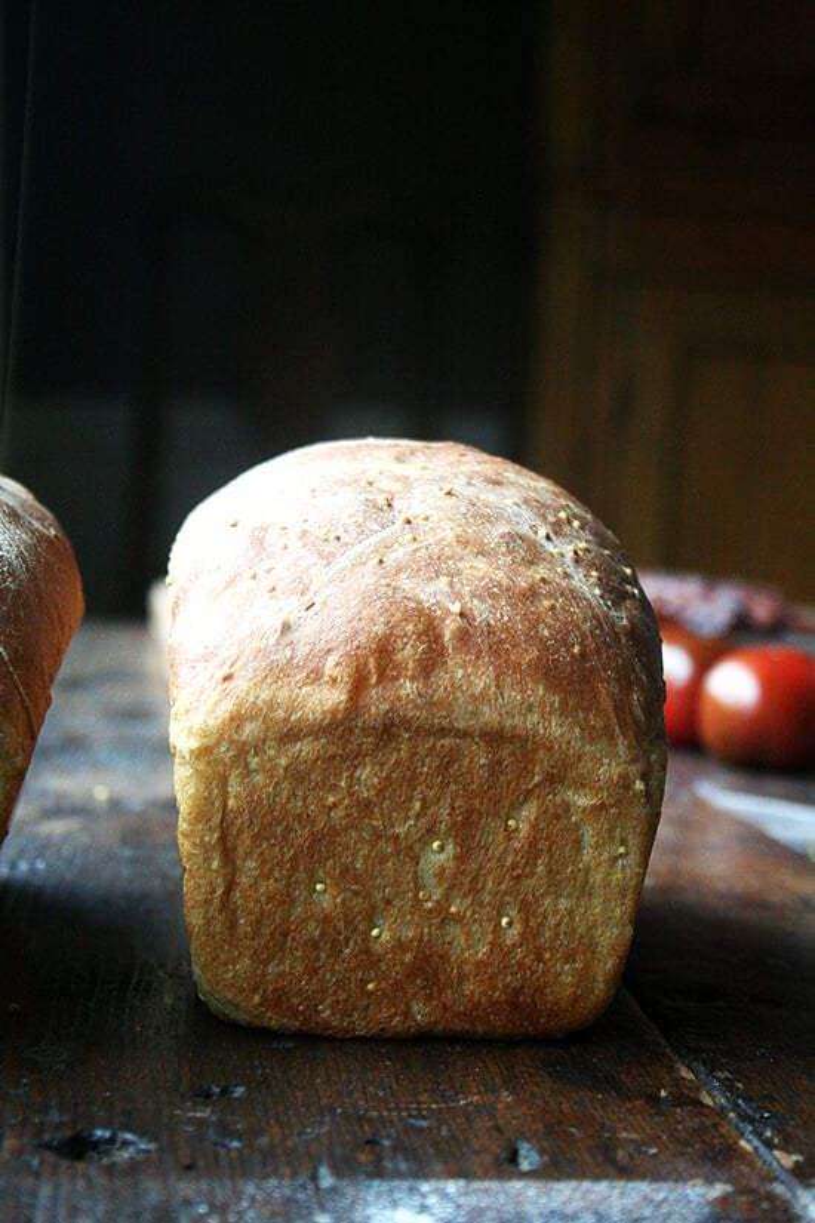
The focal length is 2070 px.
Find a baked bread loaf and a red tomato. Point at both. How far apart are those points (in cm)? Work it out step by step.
Baked bread loaf: pixel (408, 746), depth ~ 47.7 cm
Red tomato: pixel (685, 678), depth ~ 90.9 cm
Offset in the image plane ~ 12.2 cm
Depth offset = 90.9 - 47.7 = 43.2 cm
Total distance = sqrt(offset in the image plane**2 + depth offset**2) = sqrt(12.2**2 + 43.2**2) = 44.9 cm
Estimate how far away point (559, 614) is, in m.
0.489
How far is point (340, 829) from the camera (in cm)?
48.2
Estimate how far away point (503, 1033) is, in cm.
49.5
